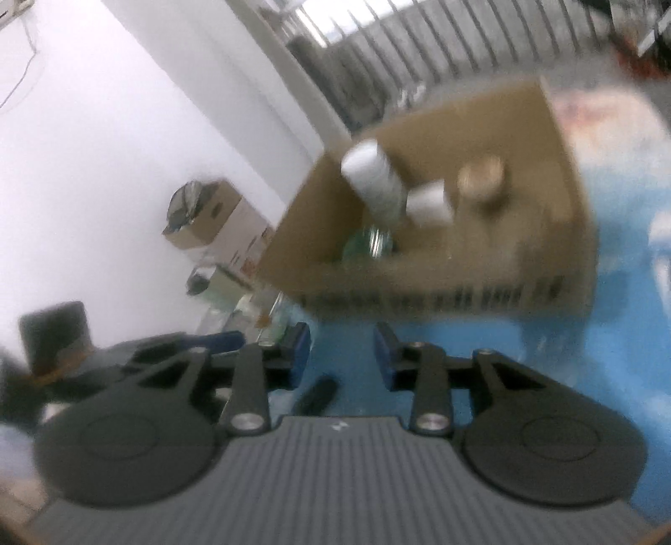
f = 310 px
camera to the spot at (494, 15) distance pls
Use a full sentence. -> The spot at (494, 15) appears at a camera distance of 53.0 inches.
Determine whether the spot at (440, 333) or the spot at (399, 283) is closer to the camera. Use a full sentence. -> Comparing the spot at (440, 333) and the spot at (399, 283), the smaller distance from the camera belongs to the spot at (399, 283).
Based on this photo, what's the distance between the spot at (440, 333) and the spot at (363, 181)? Use a full sentence. -> Measured in 3D, the distance from the spot at (440, 333) to the spot at (363, 181) is 7.9 inches.
hey which is further back, the spot at (363, 181) or the spot at (270, 168)
Use a full sentence. -> Of the pair the spot at (363, 181) and the spot at (270, 168), the one farther out is the spot at (270, 168).
How much distance separates the camera from the spot at (294, 39)? Use a full sentence. -> The camera is separated from the spot at (294, 39) by 53.3 inches.
